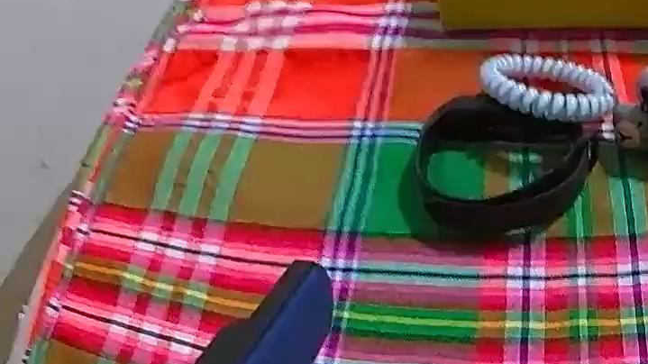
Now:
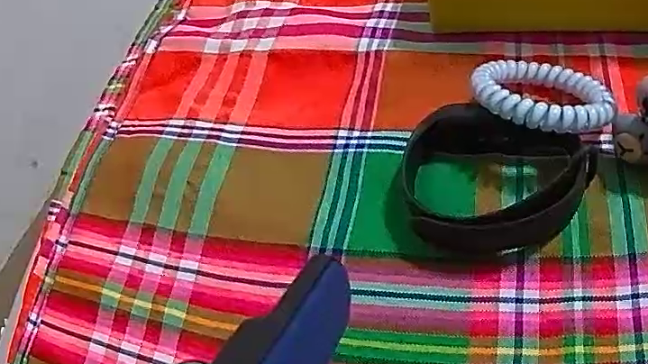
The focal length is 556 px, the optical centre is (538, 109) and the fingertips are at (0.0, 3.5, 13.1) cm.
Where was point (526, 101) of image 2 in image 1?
[532, 92]
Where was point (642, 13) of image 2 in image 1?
[642, 10]
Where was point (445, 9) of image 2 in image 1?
[454, 8]
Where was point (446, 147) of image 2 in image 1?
[456, 135]
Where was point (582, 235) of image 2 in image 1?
[585, 216]
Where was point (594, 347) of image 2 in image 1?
[597, 320]
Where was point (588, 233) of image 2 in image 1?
[590, 214]
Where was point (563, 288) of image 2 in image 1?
[568, 266]
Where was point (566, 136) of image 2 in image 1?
[569, 124]
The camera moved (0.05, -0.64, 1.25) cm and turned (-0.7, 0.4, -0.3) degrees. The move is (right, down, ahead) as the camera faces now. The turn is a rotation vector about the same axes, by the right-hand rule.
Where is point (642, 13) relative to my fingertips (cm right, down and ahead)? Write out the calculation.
In image 1: (642, 10)
Lens distortion: small
With the camera's turn undone = (642, 10) rotated by (0.7, -0.4, 0.3) degrees = (639, 4)
Shift in y = 4 − 13 = -9 px, too small to triangulate
Depth by eye ≈ 23.9 cm
Right of the camera = (x − centre x) × depth / focal length = (642 − 538) × 23.9 / 556 = 4.5 cm
Down from the camera = (y − centre y) × depth / focal length = (13 − 109) × 23.9 / 556 = -4.1 cm
From the fingertips = (right, down, depth) − fingertips = (4.5, -4.1, 23.9) − (0.0, 3.5, 13.1) = (4.5, -7.6, 10.8) cm
Would closing now pinch that exact spot? no
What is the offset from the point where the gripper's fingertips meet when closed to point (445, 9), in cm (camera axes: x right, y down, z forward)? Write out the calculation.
In image 1: (454, 8)
Lens distortion: small
With the camera's turn undone = (454, 8) rotated by (0.7, -0.4, 0.3) degrees = (450, 0)
Shift in y = 0 − 9 = -9 px, too small to triangulate
Depth by eye ≈ 23.6 cm
Right of the camera = (x − centre x) × depth / focal length = (445 − 538) × 23.6 / 556 = -3.9 cm
Down from the camera = (y − centre y) × depth / focal length = (9 − 109) × 23.6 / 556 = -4.2 cm
From the fingertips = (right, down, depth) − fingertips = (-3.9, -4.2, 23.6) − (0.0, 3.5, 13.1) = (-3.9, -7.7, 10.5) cm
Would closing now pinch that exact spot? no
